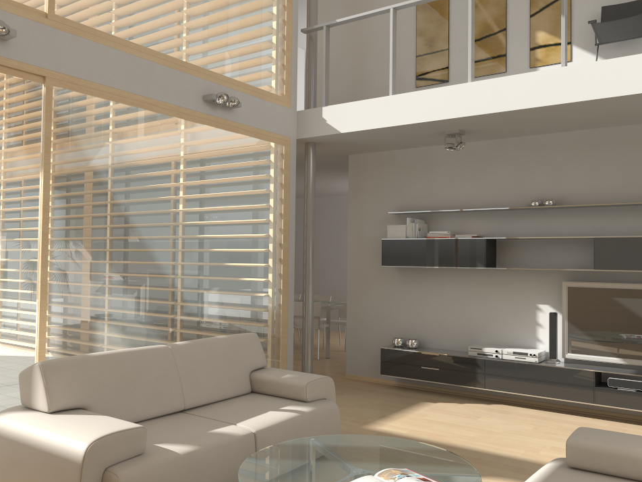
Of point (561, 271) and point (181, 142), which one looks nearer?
point (181, 142)

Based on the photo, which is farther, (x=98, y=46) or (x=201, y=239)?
(x=201, y=239)

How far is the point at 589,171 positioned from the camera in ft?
18.7

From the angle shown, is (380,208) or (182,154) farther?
(380,208)

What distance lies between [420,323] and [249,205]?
237 cm

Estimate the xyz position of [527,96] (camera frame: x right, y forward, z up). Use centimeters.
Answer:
(172, 496, 121)

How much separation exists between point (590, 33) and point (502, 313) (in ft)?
9.41

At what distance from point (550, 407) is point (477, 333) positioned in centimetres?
100

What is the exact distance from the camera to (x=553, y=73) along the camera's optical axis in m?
4.84

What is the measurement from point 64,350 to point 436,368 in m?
3.65

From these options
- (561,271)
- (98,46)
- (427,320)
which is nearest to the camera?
(98,46)

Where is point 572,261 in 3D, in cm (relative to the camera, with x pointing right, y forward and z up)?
(243, 575, -20)

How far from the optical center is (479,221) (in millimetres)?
6303

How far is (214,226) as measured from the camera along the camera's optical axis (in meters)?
5.40

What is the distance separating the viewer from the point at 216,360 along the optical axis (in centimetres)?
422

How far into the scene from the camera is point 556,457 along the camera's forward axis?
14.2 feet

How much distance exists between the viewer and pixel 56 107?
13.8 feet

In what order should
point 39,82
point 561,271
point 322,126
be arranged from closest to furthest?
point 39,82 < point 561,271 < point 322,126

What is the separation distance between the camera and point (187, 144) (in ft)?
16.9

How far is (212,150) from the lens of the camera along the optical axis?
5.40 m

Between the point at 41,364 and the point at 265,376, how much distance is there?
5.24 ft

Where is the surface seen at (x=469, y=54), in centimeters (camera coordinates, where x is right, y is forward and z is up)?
(133, 532, 166)

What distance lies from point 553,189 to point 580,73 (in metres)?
1.43
